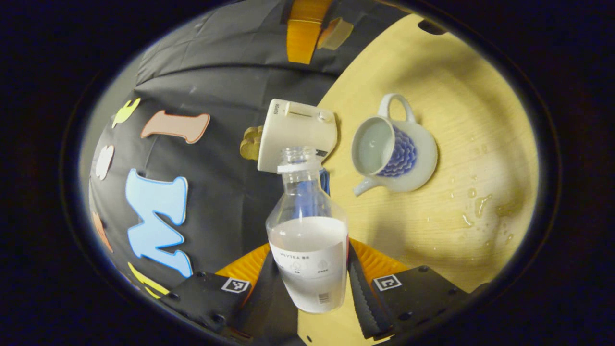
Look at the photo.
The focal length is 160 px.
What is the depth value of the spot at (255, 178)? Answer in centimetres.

41.0 centimetres, roughly.

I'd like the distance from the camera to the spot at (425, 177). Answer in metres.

Close to 0.113 metres.

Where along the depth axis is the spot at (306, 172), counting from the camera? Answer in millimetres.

105 millimetres or so.

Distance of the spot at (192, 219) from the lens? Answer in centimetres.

The depth is 32.4 centimetres.

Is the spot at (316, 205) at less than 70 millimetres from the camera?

no

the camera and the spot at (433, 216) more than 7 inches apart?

no

